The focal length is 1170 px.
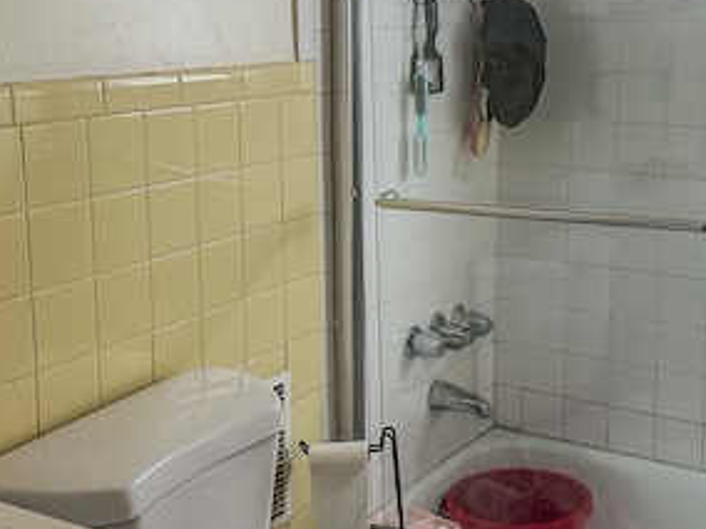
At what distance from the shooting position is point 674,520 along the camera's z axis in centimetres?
236

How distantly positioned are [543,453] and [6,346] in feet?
4.68

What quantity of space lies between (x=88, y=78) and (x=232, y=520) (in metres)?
0.65

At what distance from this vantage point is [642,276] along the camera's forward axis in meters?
2.40

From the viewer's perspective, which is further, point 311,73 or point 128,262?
point 311,73

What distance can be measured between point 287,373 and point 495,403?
0.71 m

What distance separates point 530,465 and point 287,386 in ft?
2.50

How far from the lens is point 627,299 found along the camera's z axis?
2449mm

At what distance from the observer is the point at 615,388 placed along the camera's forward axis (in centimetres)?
253

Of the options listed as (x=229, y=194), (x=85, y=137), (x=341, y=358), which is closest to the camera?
(x=85, y=137)

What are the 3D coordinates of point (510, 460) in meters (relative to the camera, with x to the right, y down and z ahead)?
(0.35, 0.44, 2.62)

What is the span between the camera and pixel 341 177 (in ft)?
7.23

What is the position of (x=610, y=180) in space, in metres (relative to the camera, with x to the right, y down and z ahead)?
(0.52, -0.17, 2.35)

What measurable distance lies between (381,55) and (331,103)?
0.19 m

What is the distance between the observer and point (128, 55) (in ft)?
5.54

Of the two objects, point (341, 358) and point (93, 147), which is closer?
point (93, 147)

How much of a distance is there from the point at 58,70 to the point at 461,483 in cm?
139

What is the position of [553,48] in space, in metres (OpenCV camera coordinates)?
(0.41, -0.44, 2.38)

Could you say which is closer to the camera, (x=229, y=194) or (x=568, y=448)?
(x=229, y=194)

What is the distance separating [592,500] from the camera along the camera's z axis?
8.21 feet

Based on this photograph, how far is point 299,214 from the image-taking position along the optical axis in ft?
6.88

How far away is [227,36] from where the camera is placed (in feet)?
6.18

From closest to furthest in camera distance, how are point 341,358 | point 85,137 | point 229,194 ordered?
1. point 85,137
2. point 229,194
3. point 341,358
